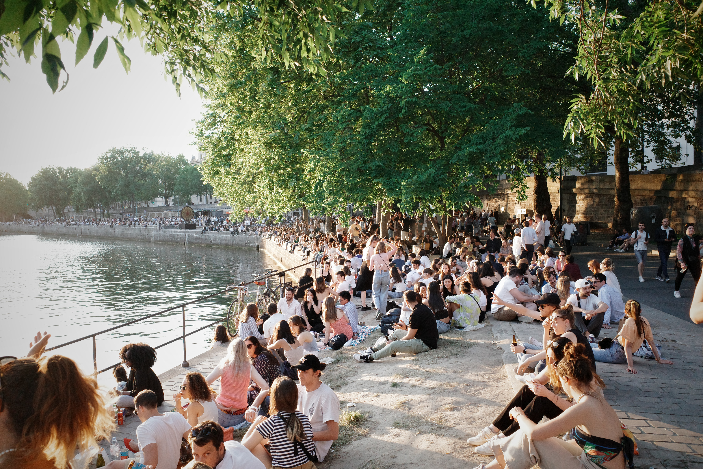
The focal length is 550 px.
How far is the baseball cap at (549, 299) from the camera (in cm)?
575.0
